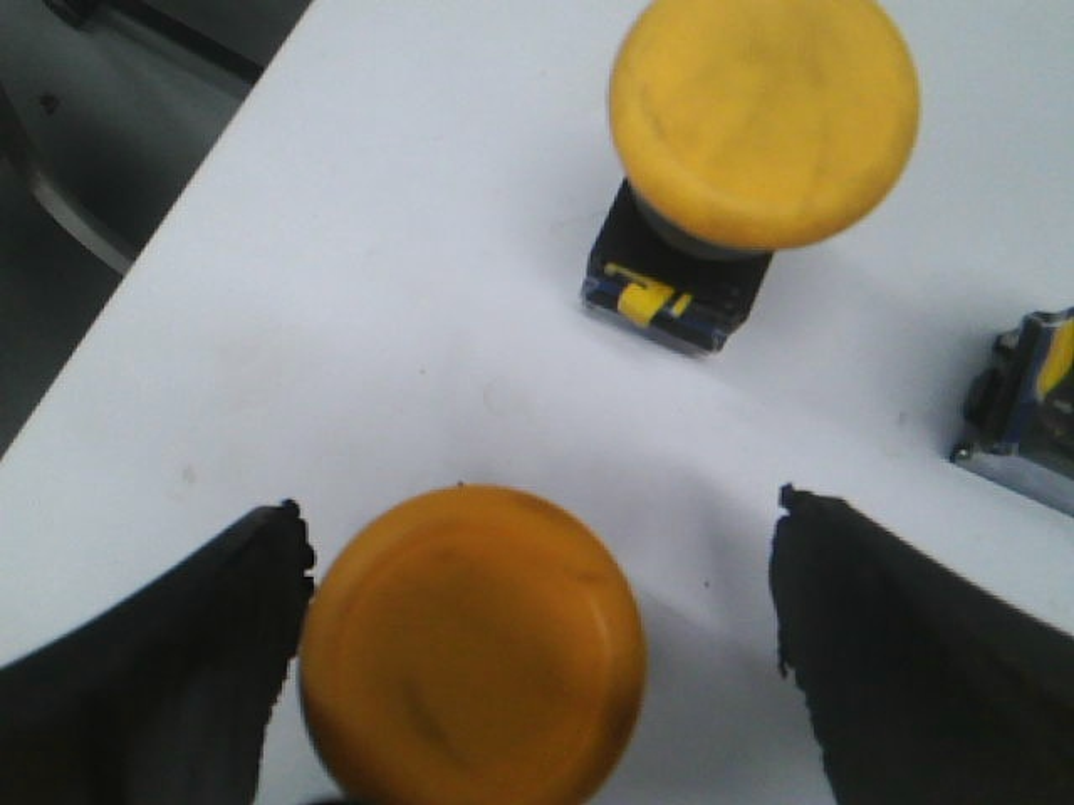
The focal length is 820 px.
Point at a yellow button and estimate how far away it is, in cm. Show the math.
Position in the image: (766, 113)
Edge pixels: (611, 124), (917, 124)
Size in the image = 917 - 611 = 306 px
Real size ~ 3.7 cm
Distance = focal length * real size / size in the image = 820 * 3.7 / 306 = 9.9 cm
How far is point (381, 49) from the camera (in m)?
0.185
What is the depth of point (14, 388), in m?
0.930
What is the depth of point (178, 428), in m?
0.170
